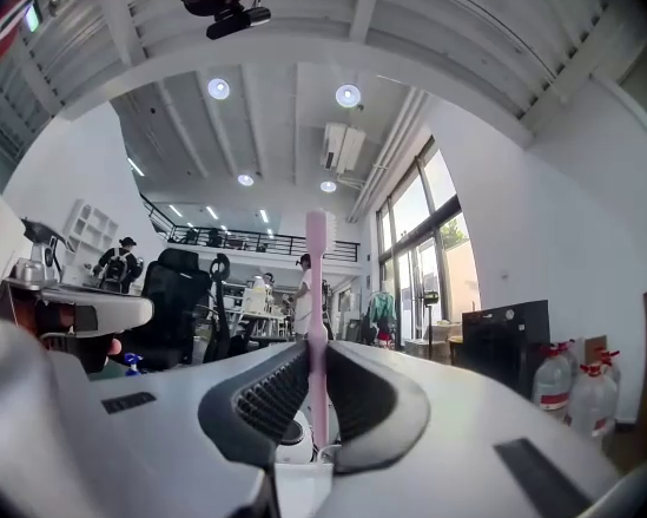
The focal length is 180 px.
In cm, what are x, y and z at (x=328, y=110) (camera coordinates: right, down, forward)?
(16.6, -424.2, 418.1)

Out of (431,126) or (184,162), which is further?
(184,162)

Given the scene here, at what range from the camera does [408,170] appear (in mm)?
4372

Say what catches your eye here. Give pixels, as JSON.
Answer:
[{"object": "pink toothbrush", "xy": [317, 279]}]

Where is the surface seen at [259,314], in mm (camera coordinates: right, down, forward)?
(-675, 595, 1794)

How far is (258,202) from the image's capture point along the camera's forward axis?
22.914 ft

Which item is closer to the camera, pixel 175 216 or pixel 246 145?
pixel 246 145

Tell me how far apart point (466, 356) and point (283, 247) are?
6.356 m

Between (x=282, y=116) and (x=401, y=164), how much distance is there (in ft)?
12.710

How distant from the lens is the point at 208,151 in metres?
5.540

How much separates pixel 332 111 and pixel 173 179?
297.86 inches

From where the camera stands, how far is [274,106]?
165.89 inches

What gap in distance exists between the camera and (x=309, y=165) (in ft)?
20.552

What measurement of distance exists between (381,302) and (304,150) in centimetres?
551.1

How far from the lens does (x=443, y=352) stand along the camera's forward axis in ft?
6.370

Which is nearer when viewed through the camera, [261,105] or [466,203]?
[466,203]

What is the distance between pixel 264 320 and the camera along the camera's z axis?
1.738 meters

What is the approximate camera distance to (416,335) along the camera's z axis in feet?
11.381
